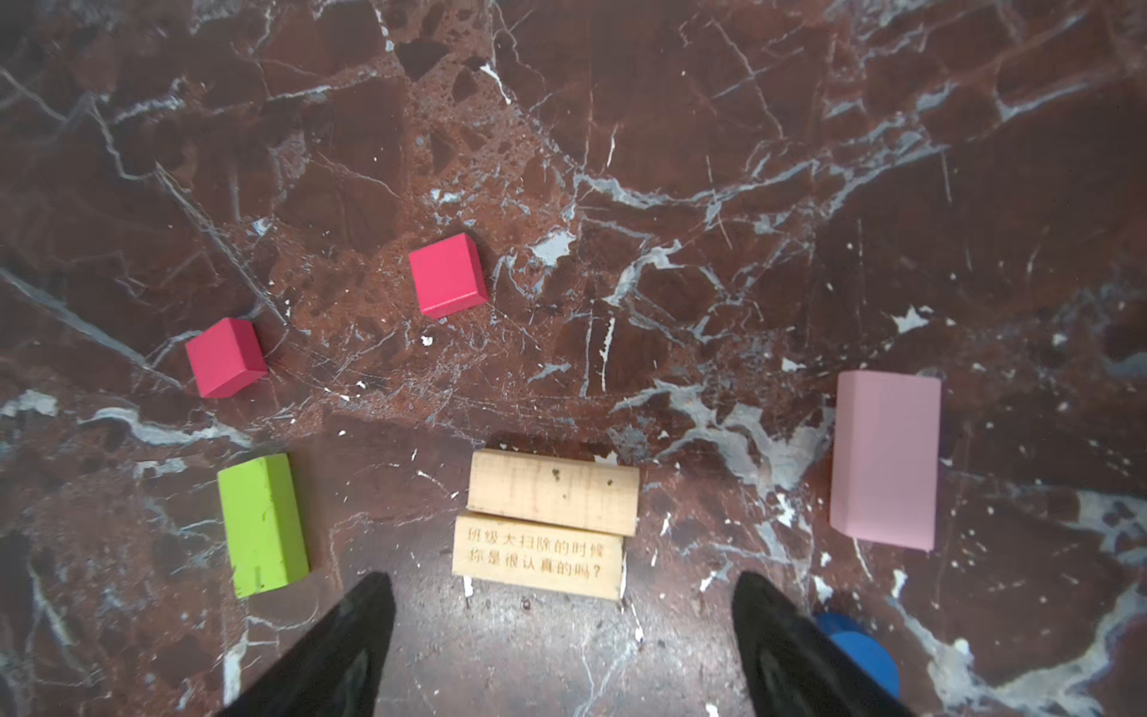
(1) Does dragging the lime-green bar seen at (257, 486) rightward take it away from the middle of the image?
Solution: no
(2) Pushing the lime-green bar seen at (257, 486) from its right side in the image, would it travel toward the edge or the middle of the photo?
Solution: the edge
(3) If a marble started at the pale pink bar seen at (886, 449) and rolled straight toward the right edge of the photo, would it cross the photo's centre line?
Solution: no
